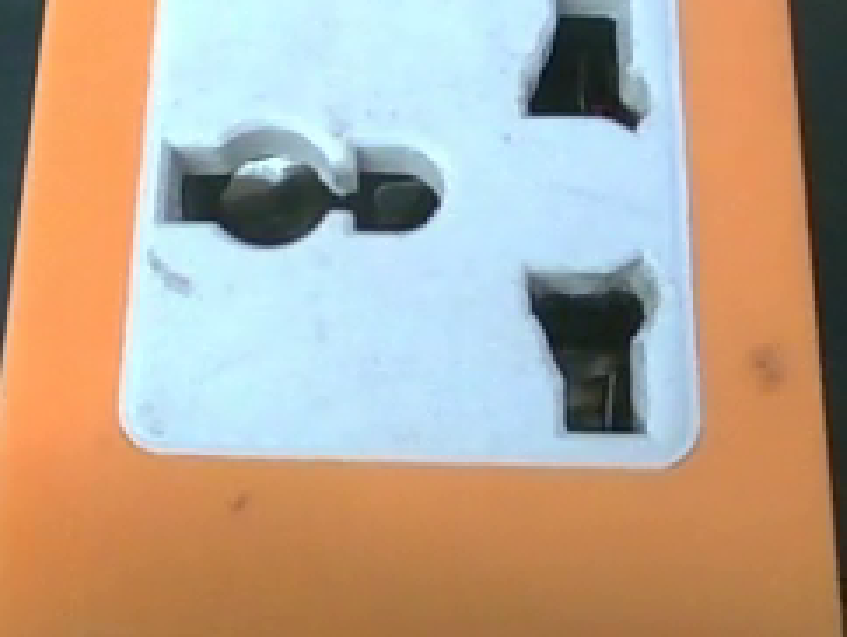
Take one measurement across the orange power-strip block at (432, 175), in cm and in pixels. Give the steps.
Actual span ≈ 4.6 cm
Endpoints: (29, 175), (799, 175)
Span in pixels = 799 − 29 = 770 px
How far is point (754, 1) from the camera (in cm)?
8.5
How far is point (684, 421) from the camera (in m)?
0.077
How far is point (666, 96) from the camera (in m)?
0.083
